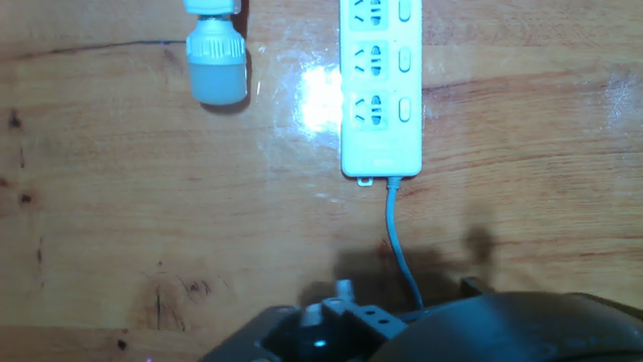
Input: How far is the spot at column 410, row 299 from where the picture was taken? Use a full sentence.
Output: Seen from the camera, the spot at column 410, row 299 lies at a depth of 0.431 m.
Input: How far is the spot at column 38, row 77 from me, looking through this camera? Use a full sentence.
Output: From where the picture was taken, the spot at column 38, row 77 is about 0.430 m away.
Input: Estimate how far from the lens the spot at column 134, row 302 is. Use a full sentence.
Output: From the viewpoint of this photo, the spot at column 134, row 302 is 0.437 m away.
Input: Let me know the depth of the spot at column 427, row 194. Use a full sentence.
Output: Seen from the camera, the spot at column 427, row 194 lies at a depth of 0.426 m.
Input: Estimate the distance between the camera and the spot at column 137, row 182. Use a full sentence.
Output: In camera coordinates, the spot at column 137, row 182 has a depth of 0.432 m.
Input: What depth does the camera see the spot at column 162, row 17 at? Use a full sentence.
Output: Along the camera's viewing axis, the spot at column 162, row 17 is 0.425 m out.
